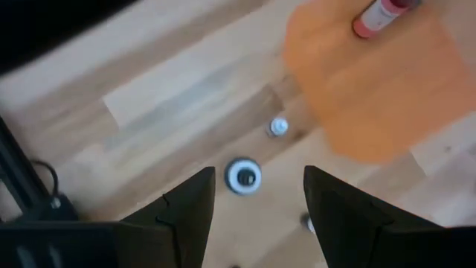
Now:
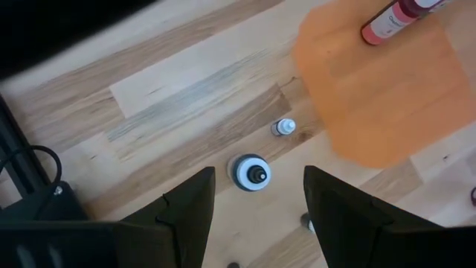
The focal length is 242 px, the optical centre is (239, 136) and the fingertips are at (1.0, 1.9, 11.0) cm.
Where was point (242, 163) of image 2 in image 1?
[232, 167]
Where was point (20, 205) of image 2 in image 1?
[19, 218]
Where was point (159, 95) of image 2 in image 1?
[152, 103]
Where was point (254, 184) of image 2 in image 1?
[245, 188]
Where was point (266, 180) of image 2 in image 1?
[256, 183]
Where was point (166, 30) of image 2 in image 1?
[156, 36]
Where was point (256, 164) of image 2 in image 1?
[247, 167]
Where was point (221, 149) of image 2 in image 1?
[216, 152]
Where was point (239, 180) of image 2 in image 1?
[231, 184]
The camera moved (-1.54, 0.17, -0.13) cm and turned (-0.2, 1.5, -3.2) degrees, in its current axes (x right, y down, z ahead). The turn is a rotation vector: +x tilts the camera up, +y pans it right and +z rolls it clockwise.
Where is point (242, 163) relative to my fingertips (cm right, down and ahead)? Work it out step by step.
Same point in image 1: (232, 167)
Lens distortion: small
Corrected for the turn = (232, 167) rotated by (0.2, -1.5, 3.2) degrees = (224, 166)
Parallax in x = 224 - 242 = -18 px
Pixels from centre = 224 - 239 = -15 px
Depth = (focal length · move right - pixels from centre · move ahead) / parallax = (242 · (-1.54) - (-15) · (-0.13)) / (-18) = (-372.68 - 1.95) / (-18) = -374.63 / (-18) = 20.8 cm
Right of the camera = (x - centre x) · depth / focal length = (242 - 239) · 20.8 / 242 = 0.3 cm
Down from the camera = (y - centre y) · depth / focal length = (163 - 136) · 20.8 / 242 = 2.3 cm
Offset = (right, down, depth) - fingertips = (0.3, 2.3, 20.8) - (1.0, 1.9, 11.0) = (-0.7, 0.4, 9.8) cm
Would closing now pinch that exact spot? no
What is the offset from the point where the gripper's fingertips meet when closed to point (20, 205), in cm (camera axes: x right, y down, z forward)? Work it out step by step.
Same point in image 1: (19, 218)
Lens distortion: small
Corrected for the turn = (19, 218) rotated by (0.2, -1.5, 3.2) degrees = (3, 206)
Parallax in x = 3 - 20 = -17 px
Pixels from centre = 3 - 239 = -236 px
Depth = (focal length · move right - pixels from centre · move ahead) / parallax = (242 · (-1.54) - (-236) · (-0.13)) / (-17) = (-372.68 - 30.68) / (-17) = -403.36 / (-17) = 23.7 cm
Right of the camera ≈ -21.8 cm
Down from the camera ≈ 6.8 cm
Offset = (right, down, depth) - fingertips = (-21.8, 6.8, 23.7) - (1.0, 1.9, 11.0) = (-22.8, 4.9, 12.7) cm
Would closing now pinch that exact spot? no
